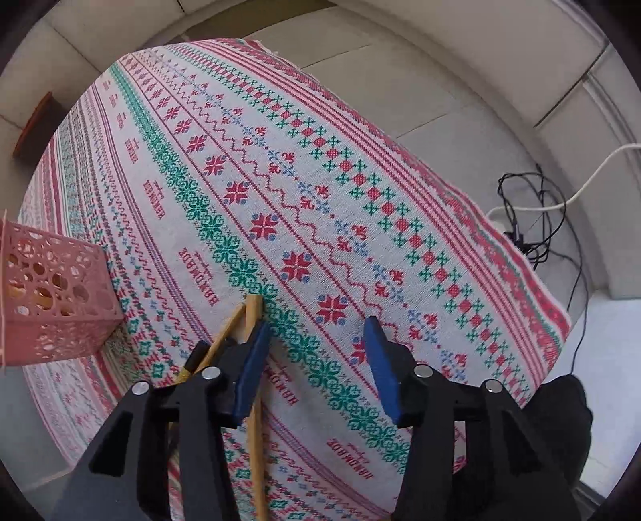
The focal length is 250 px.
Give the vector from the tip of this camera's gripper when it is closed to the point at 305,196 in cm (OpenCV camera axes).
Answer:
(-0.7, -7.3, 0.0)

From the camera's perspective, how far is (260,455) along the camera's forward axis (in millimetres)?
112

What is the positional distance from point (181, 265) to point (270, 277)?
0.058 metres

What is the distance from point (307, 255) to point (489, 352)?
11.7cm

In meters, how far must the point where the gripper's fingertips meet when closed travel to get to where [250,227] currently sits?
0.068

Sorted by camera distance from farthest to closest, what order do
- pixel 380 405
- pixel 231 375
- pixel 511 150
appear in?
pixel 511 150
pixel 380 405
pixel 231 375

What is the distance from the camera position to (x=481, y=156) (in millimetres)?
379

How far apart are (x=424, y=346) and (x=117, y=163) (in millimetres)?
271

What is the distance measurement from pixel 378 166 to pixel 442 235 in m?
0.051

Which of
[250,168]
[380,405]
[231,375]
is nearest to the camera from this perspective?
[231,375]

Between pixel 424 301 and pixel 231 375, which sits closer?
pixel 231 375

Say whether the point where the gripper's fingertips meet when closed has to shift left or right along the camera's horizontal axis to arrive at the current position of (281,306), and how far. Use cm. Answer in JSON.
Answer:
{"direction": "left", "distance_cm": 1.9}

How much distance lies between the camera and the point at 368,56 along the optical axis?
433 mm

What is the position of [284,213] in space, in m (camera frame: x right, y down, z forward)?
(-0.017, -0.027, 0.129)

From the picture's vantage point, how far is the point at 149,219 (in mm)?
140

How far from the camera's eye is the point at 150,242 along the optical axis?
13.8 cm

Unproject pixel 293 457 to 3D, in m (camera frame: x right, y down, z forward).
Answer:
(-0.014, 0.114, 0.113)

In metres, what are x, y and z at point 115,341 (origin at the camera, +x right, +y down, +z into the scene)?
(-0.151, 0.058, 0.133)

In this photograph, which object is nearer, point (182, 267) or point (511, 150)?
point (182, 267)

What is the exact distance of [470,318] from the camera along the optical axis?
11.2 cm

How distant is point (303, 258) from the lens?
12.6 cm

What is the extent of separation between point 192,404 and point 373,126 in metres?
0.176

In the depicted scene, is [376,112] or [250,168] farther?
[376,112]

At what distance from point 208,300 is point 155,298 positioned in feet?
0.139

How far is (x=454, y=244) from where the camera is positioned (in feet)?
0.384

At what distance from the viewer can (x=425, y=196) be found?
12.2cm

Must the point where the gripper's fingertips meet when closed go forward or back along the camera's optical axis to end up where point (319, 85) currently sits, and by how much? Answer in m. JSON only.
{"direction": "forward", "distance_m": 0.023}
